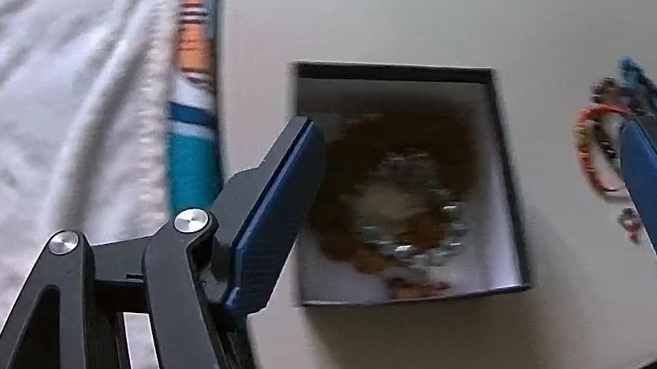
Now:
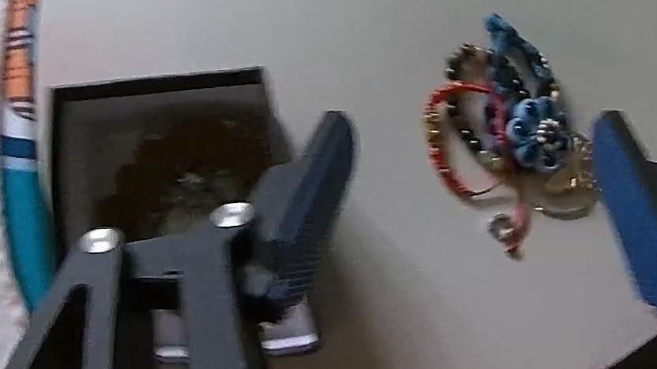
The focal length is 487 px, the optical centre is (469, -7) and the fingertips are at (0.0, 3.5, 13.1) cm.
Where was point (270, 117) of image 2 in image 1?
[486, 113]
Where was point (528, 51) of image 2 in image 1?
[650, 88]
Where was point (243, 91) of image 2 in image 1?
[460, 88]
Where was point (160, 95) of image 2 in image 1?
[374, 82]
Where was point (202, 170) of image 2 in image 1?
[405, 152]
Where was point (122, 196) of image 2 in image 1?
[328, 169]
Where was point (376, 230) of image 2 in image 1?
[536, 214]
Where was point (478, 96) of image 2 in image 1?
[616, 117]
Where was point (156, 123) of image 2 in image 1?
[357, 108]
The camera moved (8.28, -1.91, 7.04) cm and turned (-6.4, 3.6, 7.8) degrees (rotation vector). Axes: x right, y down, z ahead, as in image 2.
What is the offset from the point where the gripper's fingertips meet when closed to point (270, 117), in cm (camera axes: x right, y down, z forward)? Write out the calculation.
In image 1: (486, 113)
Lens distortion: too large to triangulate
Depth by eye ≈ 17.3 cm
Right of the camera ≈ -7.7 cm
Down from the camera ≈ 4.8 cm
From the fingertips = (right, down, depth) − fingertips = (-7.7, 4.8, 17.3) − (0.0, 3.5, 13.1) = (-7.7, 1.3, 4.2) cm
Would closing now pinch that exact spot? no
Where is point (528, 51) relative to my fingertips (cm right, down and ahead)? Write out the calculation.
In image 1: (650, 88)
Lens distortion: too large to triangulate
Depth by eye ≈ 27.1 cm
Right of the camera = (x − centre x) × depth / focal length = (528 − 469) × 27.1 / 487 = 3.3 cm
Down from the camera = (y − centre y) × depth / focal length = (51 − (-7)) × 27.1 / 487 = 3.2 cm
From the fingertips = (right, down, depth) − fingertips = (3.3, 3.2, 27.1) − (0.0, 3.5, 13.1) = (3.3, -0.3, 14.0) cm
Would closing now pinch that exact spot? no
